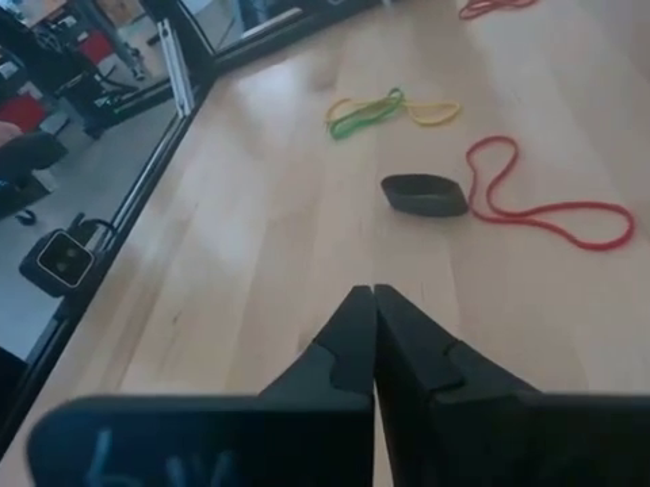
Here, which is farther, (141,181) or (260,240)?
(141,181)

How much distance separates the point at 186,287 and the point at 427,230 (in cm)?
19.5

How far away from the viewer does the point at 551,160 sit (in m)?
0.272

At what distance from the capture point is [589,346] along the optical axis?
7.38 inches

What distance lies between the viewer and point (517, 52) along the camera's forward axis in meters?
0.375

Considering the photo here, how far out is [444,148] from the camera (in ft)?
1.077

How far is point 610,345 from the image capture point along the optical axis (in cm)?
18.4

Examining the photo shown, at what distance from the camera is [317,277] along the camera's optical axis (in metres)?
0.292

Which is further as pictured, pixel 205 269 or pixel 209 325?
pixel 205 269

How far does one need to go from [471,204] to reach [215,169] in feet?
0.982

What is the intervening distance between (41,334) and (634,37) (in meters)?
0.546

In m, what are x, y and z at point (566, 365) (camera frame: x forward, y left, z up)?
(0.186, -0.103, -0.052)

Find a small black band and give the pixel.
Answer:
(424, 195)

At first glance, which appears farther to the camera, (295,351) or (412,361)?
(295,351)

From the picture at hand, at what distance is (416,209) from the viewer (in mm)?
288

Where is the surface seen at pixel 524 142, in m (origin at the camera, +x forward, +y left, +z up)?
(0.294, -0.134, 0.068)

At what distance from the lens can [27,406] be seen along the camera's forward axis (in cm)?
33.9

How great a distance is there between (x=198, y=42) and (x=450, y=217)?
0.587 meters
